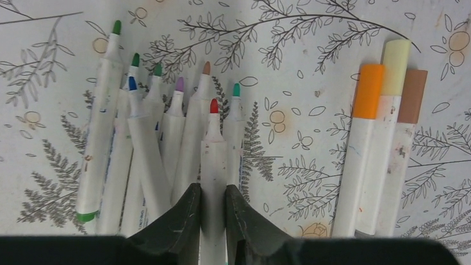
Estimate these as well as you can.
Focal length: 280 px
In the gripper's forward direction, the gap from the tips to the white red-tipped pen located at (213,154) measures 0.006 metres.
